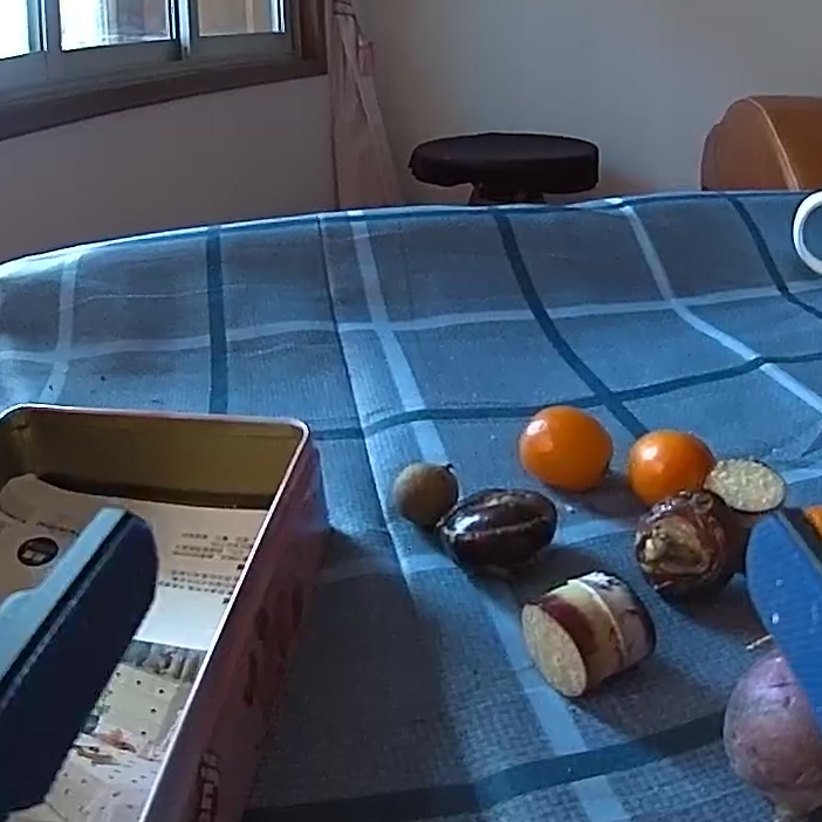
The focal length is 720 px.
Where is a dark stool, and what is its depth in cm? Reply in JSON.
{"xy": [505, 166], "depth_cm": 209.9}
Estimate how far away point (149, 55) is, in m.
1.614
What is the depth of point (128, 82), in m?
1.465
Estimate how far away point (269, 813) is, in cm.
15.7
